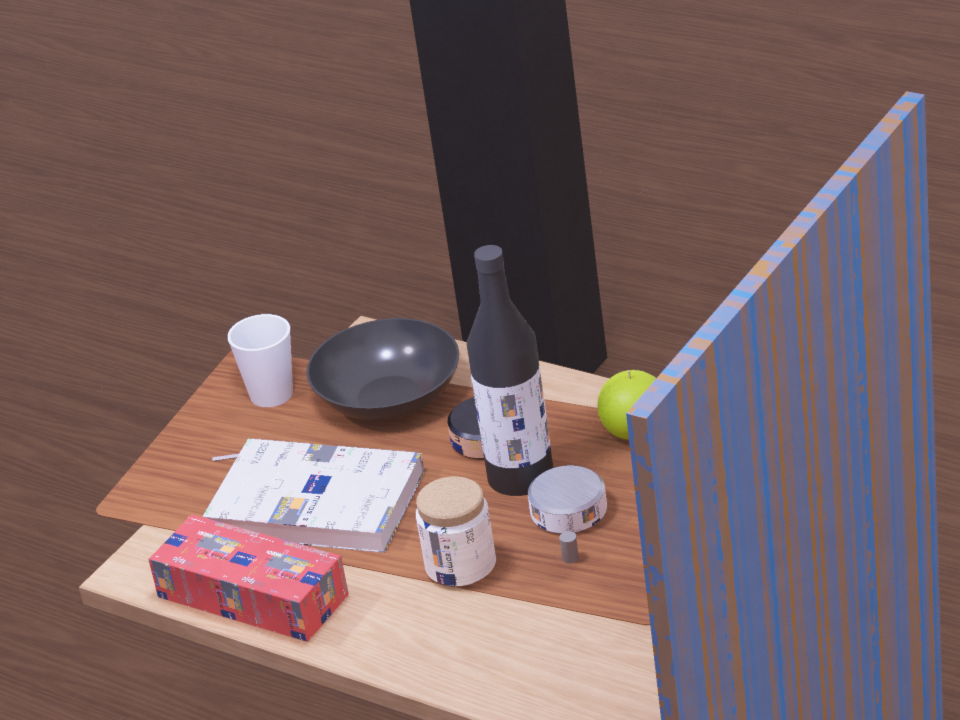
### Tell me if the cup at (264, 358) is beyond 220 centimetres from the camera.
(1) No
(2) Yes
2

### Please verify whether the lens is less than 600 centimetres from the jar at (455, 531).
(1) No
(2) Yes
2

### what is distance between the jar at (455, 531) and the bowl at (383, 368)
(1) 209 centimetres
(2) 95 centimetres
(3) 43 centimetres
3

